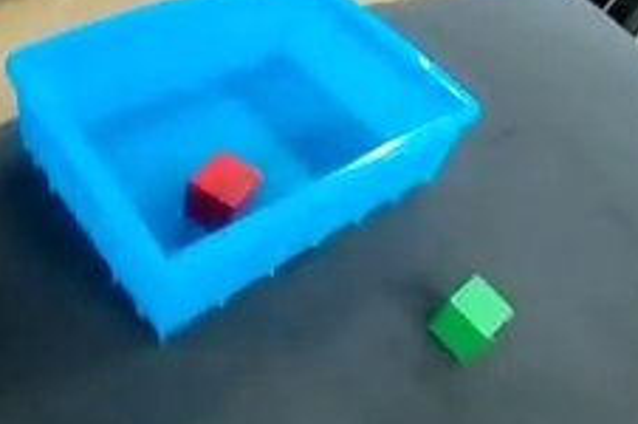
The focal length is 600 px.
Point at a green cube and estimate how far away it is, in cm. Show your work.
Position in the image: (470, 315)
Endpoints: (443, 347), (497, 293)
Apparent size = sqrt((497 - 443)**2 + (347 - 293)**2) = 76 px
Real size ~ 4.2 cm
Depth = focal length * real size / apparent size = 600 * 4.2 / 76 = 33.2 cm
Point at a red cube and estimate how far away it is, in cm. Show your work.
Position in the image: (224, 190)
Endpoints: (199, 221), (242, 158)
Apparent size = sqrt((242 - 199)**2 + (221 - 158)**2) = 76 px
Real size ~ 4.1 cm
Depth = focal length * real size / apparent size = 600 * 4.1 / 76 = 32.4 cm
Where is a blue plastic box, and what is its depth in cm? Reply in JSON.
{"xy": [151, 134], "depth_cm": 34.6}
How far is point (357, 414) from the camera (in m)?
0.294
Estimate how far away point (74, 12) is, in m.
1.478
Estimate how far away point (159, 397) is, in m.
0.268
